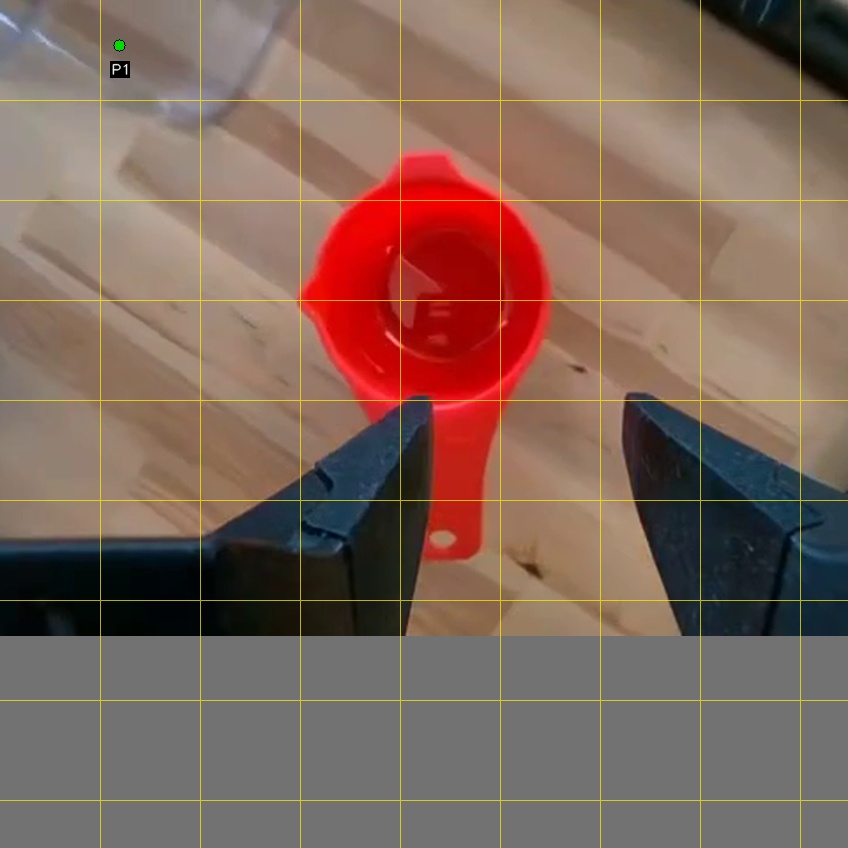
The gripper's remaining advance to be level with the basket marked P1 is 17 cm.
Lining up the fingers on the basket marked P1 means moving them 16 cm to the left and 8 cm up.
